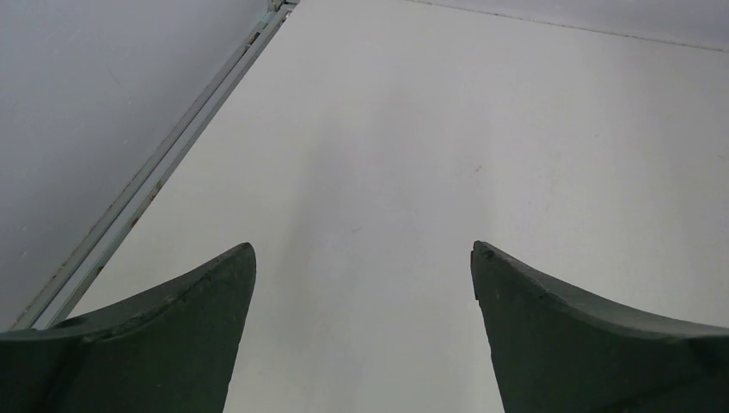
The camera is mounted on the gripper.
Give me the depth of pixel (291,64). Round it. 0.39 m
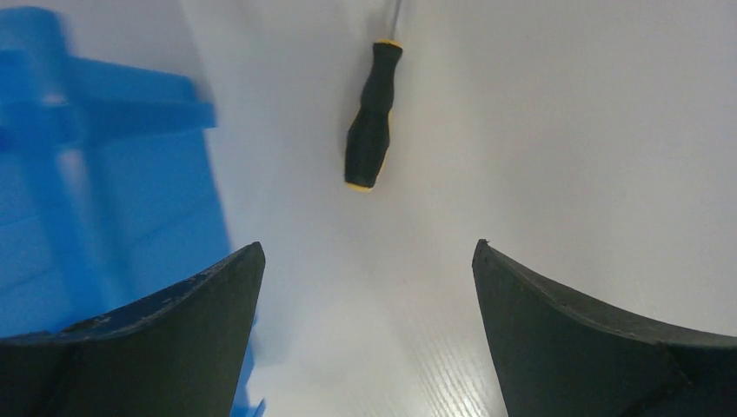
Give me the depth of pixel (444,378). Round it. 0.28 m
